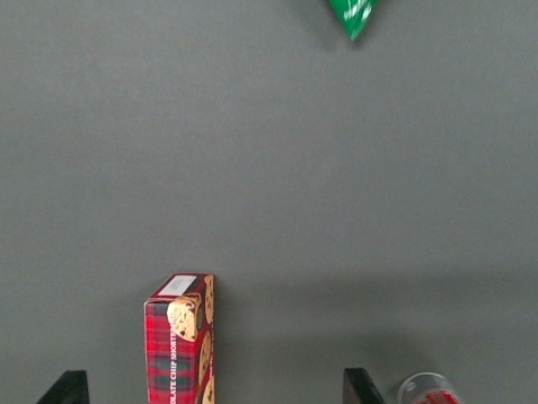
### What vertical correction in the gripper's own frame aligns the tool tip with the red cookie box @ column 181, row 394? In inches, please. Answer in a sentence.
The gripper's vertical error to the red cookie box @ column 181, row 394, expressed in its own frame, is 4.2 inches down.

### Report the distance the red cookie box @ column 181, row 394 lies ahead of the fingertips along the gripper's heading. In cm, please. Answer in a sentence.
In the pointing direction, the distance still to close between the jaws and the red cookie box @ column 181, row 394 is 16.7 centimetres.

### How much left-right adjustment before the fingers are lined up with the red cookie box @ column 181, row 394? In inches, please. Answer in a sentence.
The off-center distance of the red cookie box @ column 181, row 394 from the gripper centerline is 1.5 inches to the left.

